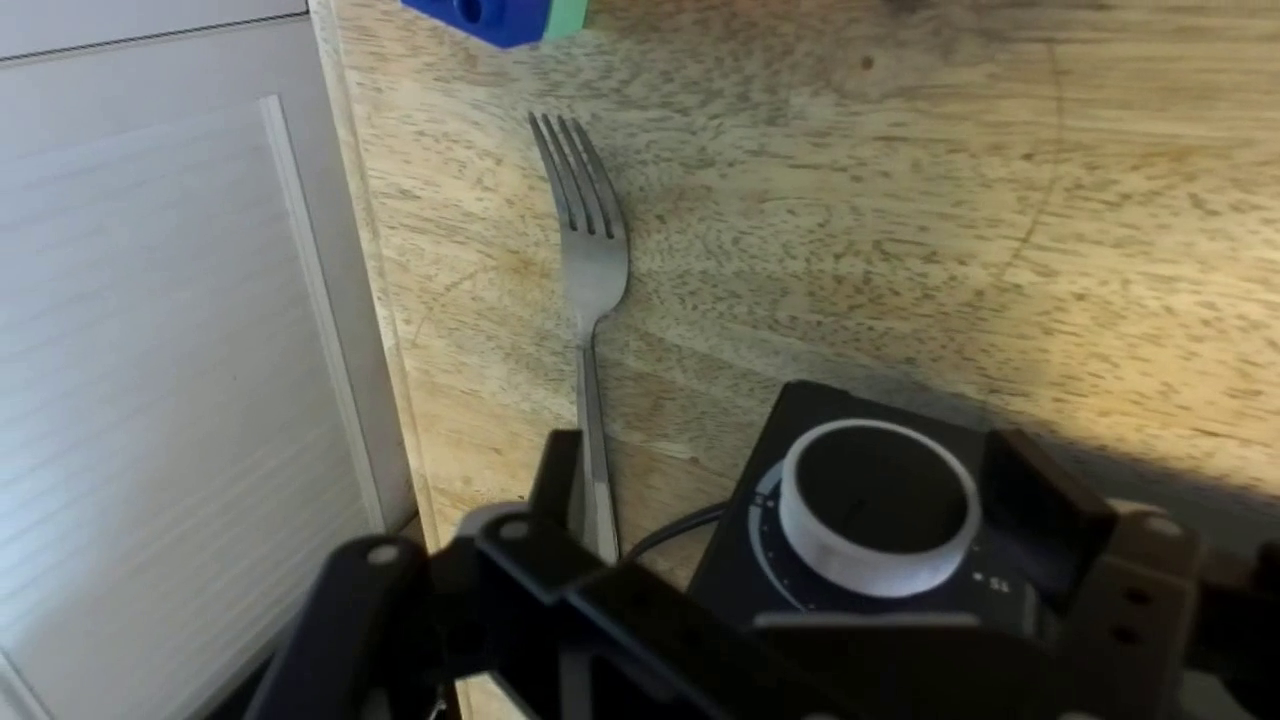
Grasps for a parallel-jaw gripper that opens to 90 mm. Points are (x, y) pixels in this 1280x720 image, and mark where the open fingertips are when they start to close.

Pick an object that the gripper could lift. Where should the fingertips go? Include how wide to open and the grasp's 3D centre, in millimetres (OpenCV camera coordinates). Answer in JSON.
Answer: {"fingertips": [[495, 155], [670, 183]], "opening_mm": 64, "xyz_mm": [-21, -63, 236]}

